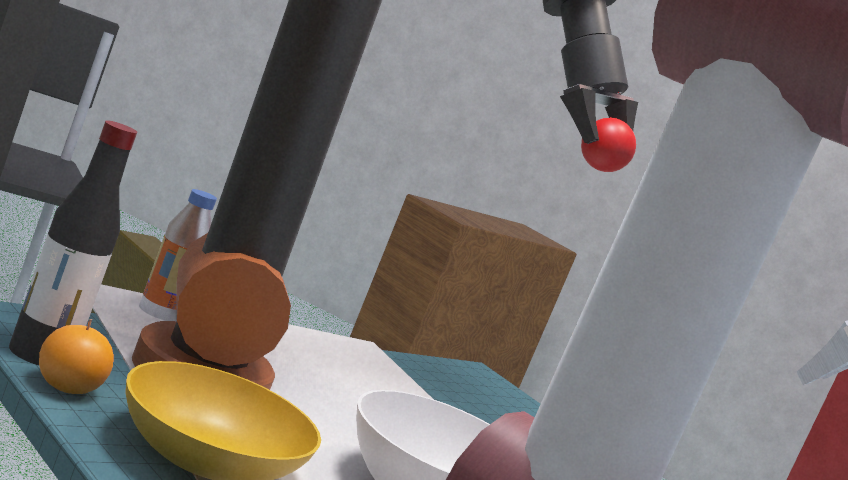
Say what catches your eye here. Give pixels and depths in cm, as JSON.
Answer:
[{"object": "bowl", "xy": [219, 422], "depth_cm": 105.6}, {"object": "ball", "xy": [610, 146], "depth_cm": 116.6}]

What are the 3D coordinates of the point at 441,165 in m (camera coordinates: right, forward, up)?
(0.065, 4.278, 0.279)

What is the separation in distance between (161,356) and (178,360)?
0.69 inches

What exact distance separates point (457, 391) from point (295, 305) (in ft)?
9.56

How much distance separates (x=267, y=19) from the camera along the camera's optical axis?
14.656ft

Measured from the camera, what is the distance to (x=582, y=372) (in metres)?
0.63

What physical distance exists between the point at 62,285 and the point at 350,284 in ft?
11.08

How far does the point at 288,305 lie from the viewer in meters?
1.11

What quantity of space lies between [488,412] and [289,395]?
1.072ft

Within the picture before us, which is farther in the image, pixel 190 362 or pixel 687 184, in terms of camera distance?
pixel 190 362

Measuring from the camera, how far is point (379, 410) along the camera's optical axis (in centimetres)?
114.1

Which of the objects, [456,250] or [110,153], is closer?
[110,153]

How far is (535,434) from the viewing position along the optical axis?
25.58 inches

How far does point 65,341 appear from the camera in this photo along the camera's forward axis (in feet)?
3.27

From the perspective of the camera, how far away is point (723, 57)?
60.2 centimetres

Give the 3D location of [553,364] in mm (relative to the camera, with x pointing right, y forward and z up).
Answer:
(474, 4184, -455)

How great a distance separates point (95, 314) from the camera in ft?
4.07

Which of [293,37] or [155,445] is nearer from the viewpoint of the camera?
[155,445]
